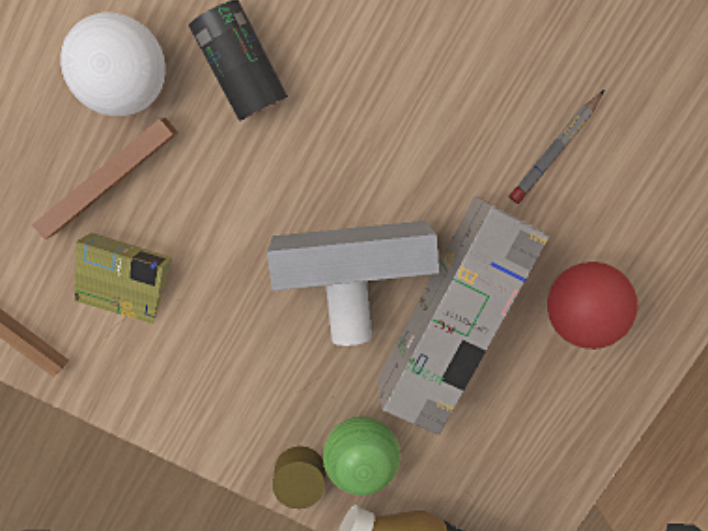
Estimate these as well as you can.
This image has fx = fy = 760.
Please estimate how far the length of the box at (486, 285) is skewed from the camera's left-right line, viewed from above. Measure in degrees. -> ~64 degrees
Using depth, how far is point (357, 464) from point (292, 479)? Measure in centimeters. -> ~5.6 cm
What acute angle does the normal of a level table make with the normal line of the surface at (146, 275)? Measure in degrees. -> ~33 degrees
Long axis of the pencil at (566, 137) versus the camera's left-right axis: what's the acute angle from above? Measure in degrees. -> ~52 degrees
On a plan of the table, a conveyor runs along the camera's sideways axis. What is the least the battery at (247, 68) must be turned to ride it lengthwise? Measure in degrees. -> ~63 degrees
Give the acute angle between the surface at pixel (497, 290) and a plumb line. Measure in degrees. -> ~90 degrees
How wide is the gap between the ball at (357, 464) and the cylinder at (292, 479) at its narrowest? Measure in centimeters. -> ~0.4 cm
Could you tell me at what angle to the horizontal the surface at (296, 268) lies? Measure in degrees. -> ~0 degrees
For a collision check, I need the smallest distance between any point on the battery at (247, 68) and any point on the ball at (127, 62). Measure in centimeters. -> ~2.0 cm
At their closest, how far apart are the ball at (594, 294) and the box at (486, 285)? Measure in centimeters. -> ~2.8 cm
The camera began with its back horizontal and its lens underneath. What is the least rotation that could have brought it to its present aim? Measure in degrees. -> ~12 degrees
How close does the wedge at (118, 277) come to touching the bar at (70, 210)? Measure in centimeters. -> ~1.3 cm
